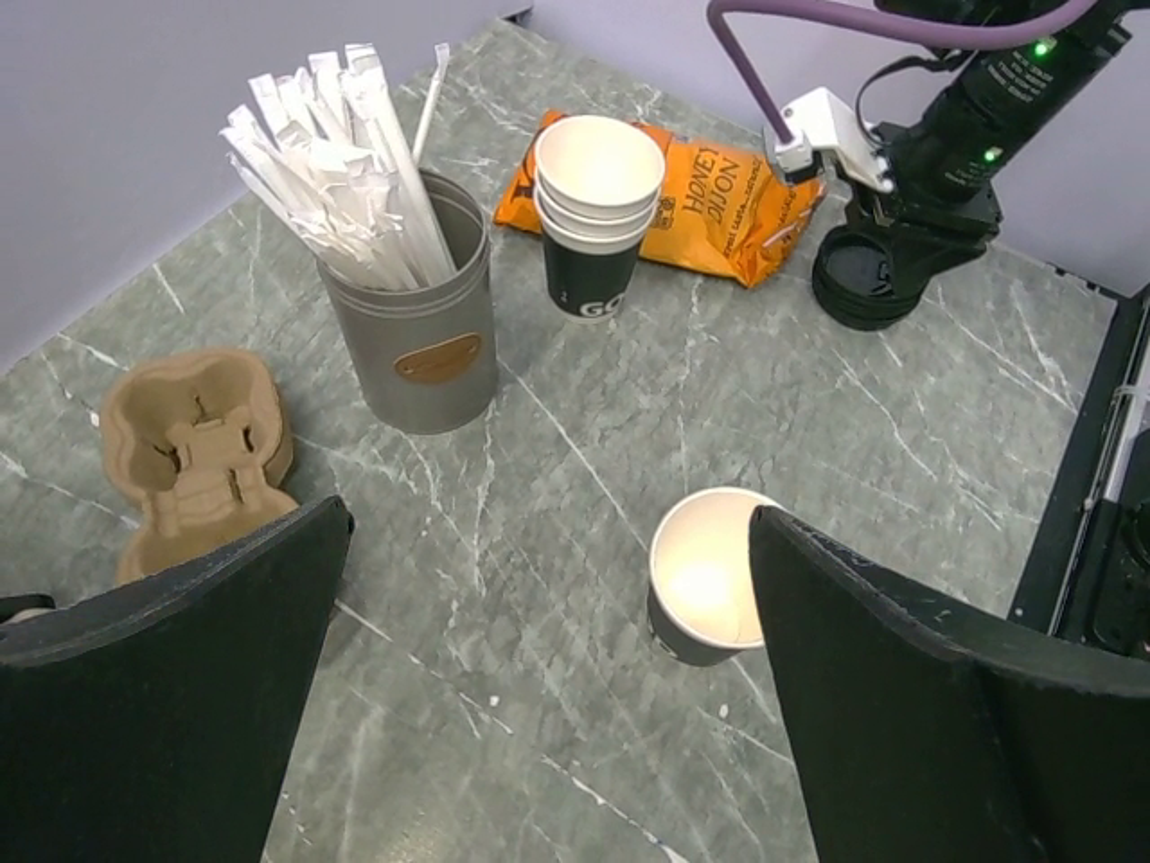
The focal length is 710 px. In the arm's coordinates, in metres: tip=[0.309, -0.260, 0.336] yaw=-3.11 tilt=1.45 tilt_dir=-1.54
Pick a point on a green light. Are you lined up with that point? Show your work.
Green light: at (1037, 49)
Going straight down, the gripper lands at: (542, 752)
Gap right in the picture ≈ 0.240 m
Gap up in the picture ≈ 0.296 m
Picture right, in the arm's axes = (cos(yaw), sin(yaw)) = (cos(-3.11), sin(-3.11)) = (-1.000, -0.032)
Picture up, in the arm's axes = (-sin(yaw), cos(yaw)) = (0.032, -1.000)
Move = gap right × picture right + gap up × picture up = 0.240 × (-1.000, -0.032) + 0.296 × (0.032, -1.000) = (-0.231, -0.304) m
Goal = tip + move = (0.309, -0.260) + (-0.231, -0.304) = (0.078, -0.564) m
Length of the move = √((-0.231)² + (-0.304)²) = 0.382 m
Lined up (within 0.02 m)? 0.382 ≥ 0.02, so no
